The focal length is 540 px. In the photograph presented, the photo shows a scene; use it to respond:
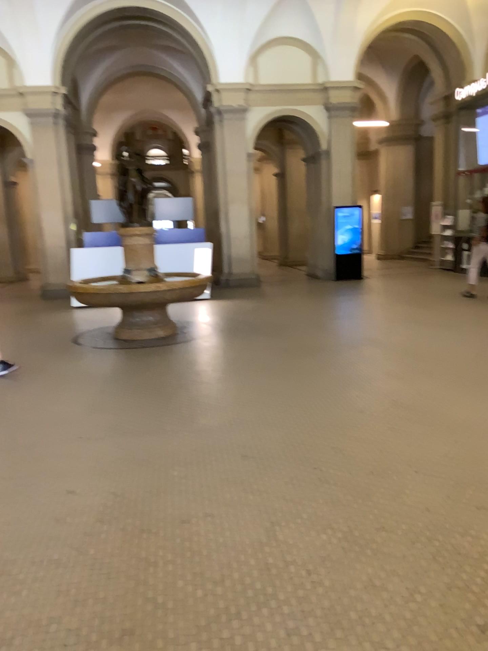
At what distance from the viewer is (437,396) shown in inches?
169

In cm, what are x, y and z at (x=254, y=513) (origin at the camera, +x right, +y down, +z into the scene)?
(5, 96, 273)

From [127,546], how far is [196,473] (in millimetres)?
775

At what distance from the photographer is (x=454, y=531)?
2.48m

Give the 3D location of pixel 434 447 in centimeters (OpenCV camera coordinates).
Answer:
(119, 78, 338)

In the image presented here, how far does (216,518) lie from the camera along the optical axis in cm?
269

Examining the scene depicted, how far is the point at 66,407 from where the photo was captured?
4.51 m

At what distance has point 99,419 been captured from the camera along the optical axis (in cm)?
418

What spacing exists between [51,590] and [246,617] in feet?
2.73

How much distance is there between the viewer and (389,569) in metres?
2.24

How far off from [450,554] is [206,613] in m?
1.07

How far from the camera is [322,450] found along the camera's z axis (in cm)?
345

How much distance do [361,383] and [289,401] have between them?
735 millimetres

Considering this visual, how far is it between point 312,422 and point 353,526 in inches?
54.7

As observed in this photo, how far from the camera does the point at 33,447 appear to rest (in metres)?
3.69

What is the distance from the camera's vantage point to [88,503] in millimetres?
2896

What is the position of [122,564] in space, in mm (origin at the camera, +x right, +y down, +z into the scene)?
(-538, 1054, 2363)
